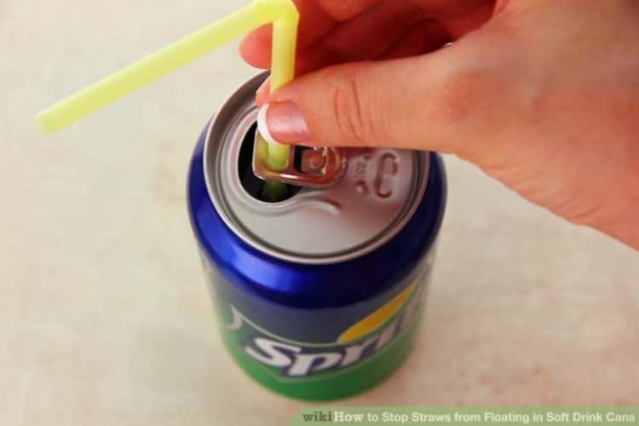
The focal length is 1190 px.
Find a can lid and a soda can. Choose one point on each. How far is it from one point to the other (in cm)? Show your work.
Can lid: at (312, 210), depth ≈ 29.9 cm
Soda can: at (315, 258), depth ≈ 29.4 cm
Gap in the image plane ≈ 1.2 cm
Depth gap = 29.9 - 29.4 = 0.5 cm
Straight-line distance = √(gap in the image plane² + depth gap²) = √(1.2² + 0.5²) = 1.3 cm
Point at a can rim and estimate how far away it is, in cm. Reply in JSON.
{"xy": [282, 252], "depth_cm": 29.4}
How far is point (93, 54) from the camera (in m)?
0.42
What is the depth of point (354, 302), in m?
0.30
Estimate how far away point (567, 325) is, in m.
0.38
